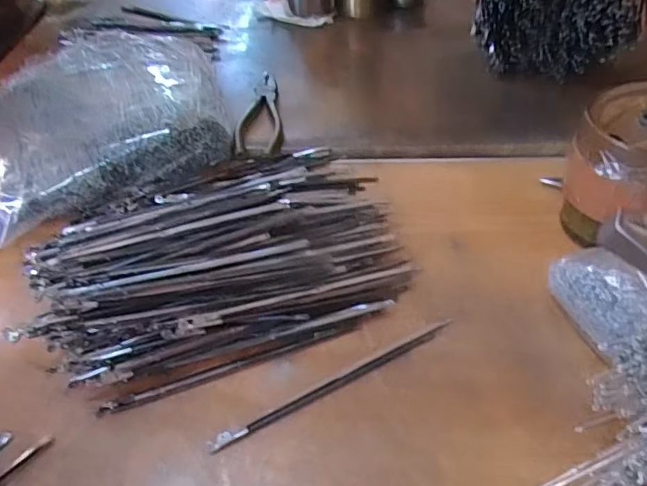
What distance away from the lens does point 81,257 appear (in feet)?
1.176

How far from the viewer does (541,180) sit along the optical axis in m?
0.474

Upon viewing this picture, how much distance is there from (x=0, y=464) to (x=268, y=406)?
173 millimetres

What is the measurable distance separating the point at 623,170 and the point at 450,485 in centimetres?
23.5

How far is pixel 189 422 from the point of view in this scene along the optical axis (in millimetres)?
331

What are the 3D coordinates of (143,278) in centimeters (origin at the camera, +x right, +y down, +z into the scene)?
(-12.6, 2.5, 35.0)

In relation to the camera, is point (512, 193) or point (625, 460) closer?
point (625, 460)

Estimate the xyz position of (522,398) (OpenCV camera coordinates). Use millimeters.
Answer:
(128, 100, 322)

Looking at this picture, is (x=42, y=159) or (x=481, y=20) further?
(x=481, y=20)

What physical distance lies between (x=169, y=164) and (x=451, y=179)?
27.4cm

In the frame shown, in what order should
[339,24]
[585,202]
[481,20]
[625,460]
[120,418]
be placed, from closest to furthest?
[625,460]
[120,418]
[585,202]
[481,20]
[339,24]

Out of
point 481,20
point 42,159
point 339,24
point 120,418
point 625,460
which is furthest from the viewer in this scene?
point 339,24

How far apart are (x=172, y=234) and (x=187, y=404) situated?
120 millimetres

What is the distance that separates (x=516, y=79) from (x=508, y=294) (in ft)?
1.004

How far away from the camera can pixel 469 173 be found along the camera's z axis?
0.493 m

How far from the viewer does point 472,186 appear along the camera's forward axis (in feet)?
1.585

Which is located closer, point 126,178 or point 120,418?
point 120,418

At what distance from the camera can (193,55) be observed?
56.8 cm

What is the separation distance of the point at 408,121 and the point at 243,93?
0.192m

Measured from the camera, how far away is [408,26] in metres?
0.770

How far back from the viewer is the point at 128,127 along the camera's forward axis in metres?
0.466

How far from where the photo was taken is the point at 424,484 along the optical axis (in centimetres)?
29.4

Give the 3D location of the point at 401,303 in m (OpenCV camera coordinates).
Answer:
(0.060, 0.046, 0.382)
